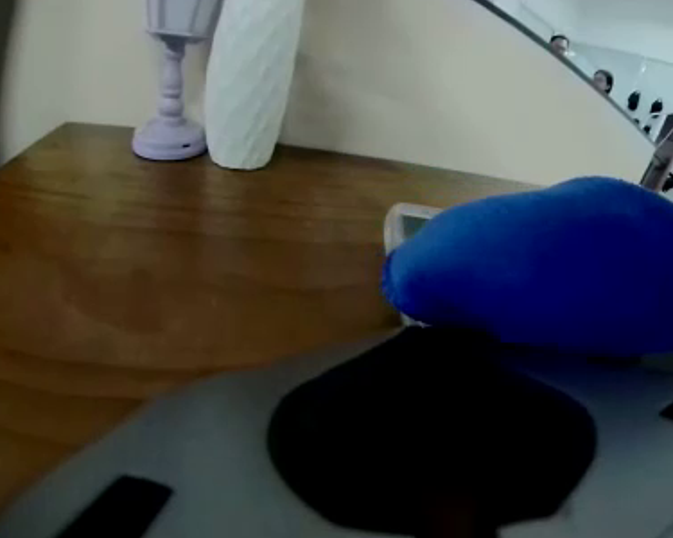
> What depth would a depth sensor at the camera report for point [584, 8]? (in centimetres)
around 132.0 cm
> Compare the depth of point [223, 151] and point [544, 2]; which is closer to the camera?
point [223, 151]
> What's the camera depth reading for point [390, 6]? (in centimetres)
around 22.0 cm
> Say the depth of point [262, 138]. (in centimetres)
around 23.6 cm
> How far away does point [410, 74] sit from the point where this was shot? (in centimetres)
around 28.3 cm
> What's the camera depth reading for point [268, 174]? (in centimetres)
around 25.8 cm
